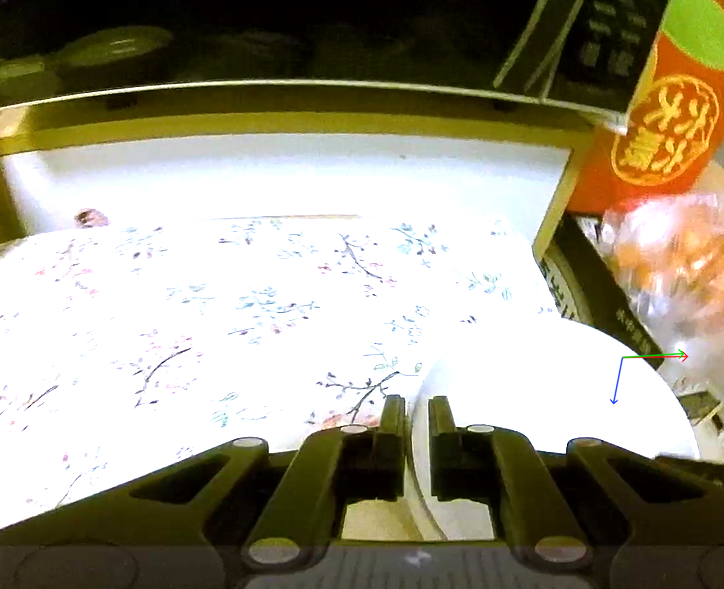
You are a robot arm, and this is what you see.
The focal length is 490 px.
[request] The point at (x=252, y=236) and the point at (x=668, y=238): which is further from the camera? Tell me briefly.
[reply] Farther: the point at (x=668, y=238)
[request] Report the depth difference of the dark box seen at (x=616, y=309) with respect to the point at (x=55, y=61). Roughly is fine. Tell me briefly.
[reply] The dark box seen at (x=616, y=309) is 29cm farther back.
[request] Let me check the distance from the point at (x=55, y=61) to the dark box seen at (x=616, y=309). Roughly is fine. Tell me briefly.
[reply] They're about 57cm apart.
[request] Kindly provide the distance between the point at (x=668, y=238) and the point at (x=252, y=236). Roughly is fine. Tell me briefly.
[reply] The distance is about 47cm.
